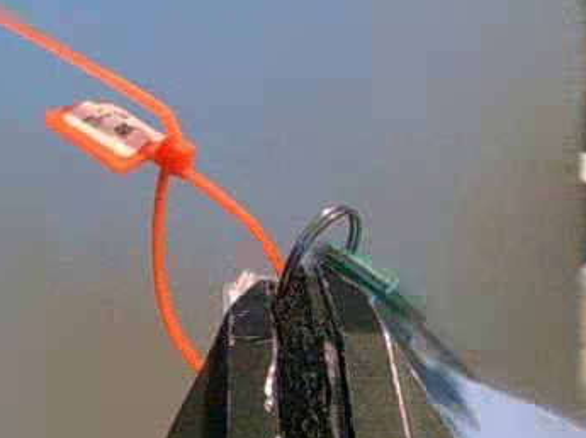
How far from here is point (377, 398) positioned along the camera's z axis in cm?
7.8

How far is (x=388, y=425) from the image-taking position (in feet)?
0.247

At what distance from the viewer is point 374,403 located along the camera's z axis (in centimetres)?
7.8

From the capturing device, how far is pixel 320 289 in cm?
9.5

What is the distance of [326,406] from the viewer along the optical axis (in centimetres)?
7.8

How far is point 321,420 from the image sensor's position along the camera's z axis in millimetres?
76

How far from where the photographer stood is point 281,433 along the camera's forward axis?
75 millimetres
